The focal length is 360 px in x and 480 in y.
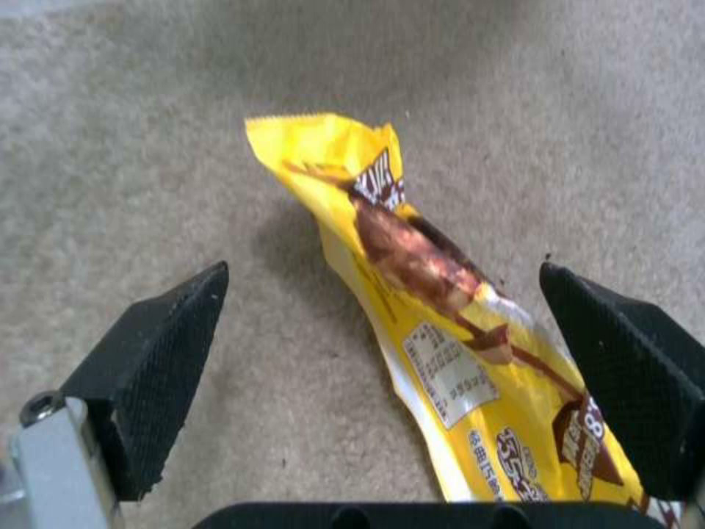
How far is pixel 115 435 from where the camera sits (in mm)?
67

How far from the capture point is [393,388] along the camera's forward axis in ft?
0.522

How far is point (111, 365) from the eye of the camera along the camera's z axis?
0.073 metres

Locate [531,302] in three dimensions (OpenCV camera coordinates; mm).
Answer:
(91, 15, 181)

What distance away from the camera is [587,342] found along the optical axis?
3.85 inches

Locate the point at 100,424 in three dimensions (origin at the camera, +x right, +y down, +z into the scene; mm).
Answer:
(-48, 23, 67)

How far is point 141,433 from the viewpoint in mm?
73

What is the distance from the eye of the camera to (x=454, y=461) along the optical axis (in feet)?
0.465

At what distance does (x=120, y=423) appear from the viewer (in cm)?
6.7

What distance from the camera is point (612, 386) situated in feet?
0.292

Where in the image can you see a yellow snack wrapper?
(440, 345)
